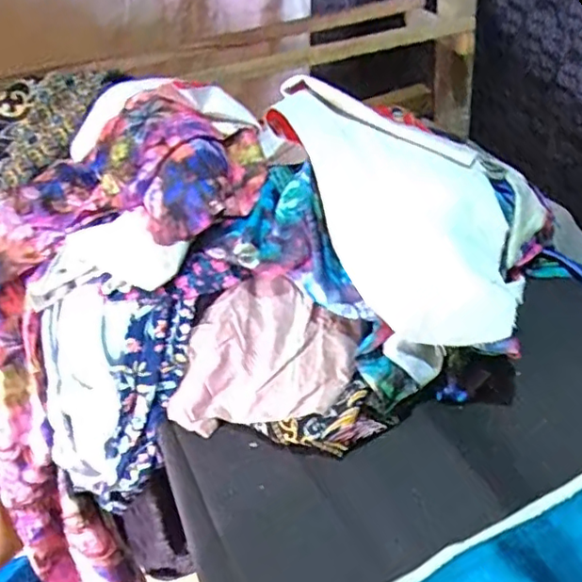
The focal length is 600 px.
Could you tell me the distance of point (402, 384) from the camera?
51.2cm

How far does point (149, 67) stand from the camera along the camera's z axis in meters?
0.974

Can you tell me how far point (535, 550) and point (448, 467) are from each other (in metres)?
0.112

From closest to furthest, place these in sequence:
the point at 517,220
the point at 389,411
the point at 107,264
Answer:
the point at 389,411 < the point at 107,264 < the point at 517,220

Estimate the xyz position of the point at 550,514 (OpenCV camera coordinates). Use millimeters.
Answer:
(188, 162, 432)

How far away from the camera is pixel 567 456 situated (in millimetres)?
538

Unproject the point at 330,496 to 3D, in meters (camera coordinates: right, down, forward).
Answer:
(0.032, 0.168, 0.487)

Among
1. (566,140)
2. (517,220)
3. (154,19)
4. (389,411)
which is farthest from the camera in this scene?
(154,19)

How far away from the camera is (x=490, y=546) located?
41.7cm

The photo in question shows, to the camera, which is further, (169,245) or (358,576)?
(169,245)

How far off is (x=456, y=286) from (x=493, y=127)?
632mm

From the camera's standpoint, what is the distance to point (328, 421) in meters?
0.501

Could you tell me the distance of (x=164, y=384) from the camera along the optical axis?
0.556 meters

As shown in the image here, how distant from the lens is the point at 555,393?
572mm

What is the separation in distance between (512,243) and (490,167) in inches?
3.34

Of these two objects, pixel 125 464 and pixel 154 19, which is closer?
pixel 125 464

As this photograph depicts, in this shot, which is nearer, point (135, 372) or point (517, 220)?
point (135, 372)

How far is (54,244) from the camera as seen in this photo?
596 mm

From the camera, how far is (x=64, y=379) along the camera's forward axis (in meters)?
0.583

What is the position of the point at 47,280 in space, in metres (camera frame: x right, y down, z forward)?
(-0.235, -0.010, 0.576)

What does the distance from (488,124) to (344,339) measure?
2.296 ft

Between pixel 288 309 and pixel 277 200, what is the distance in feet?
0.340

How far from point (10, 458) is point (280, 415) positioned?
341 millimetres
